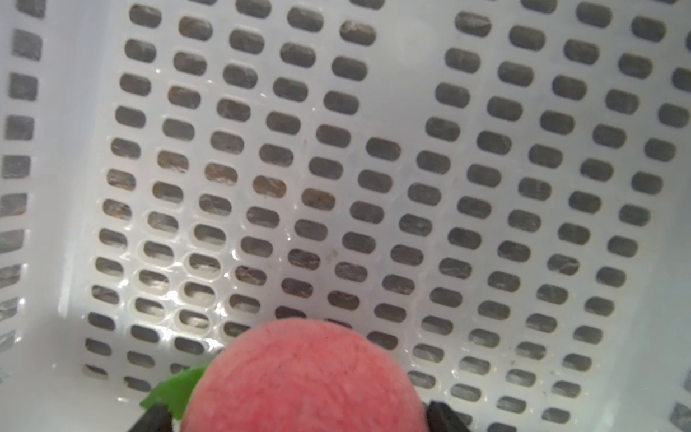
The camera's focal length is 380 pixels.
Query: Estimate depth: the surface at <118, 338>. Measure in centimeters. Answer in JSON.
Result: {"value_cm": 12.3}
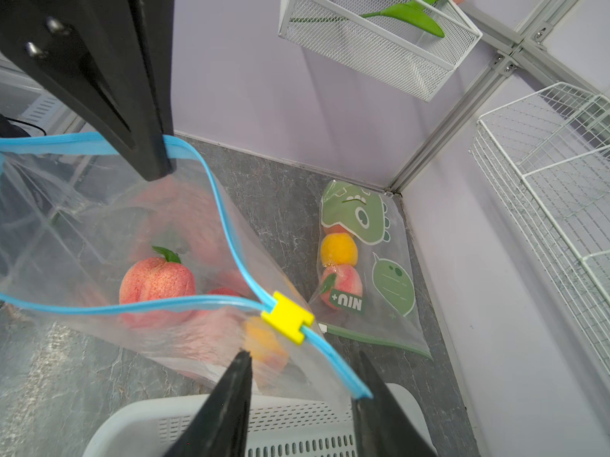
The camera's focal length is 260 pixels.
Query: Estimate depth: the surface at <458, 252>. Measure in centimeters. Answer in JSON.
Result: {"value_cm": 57.2}
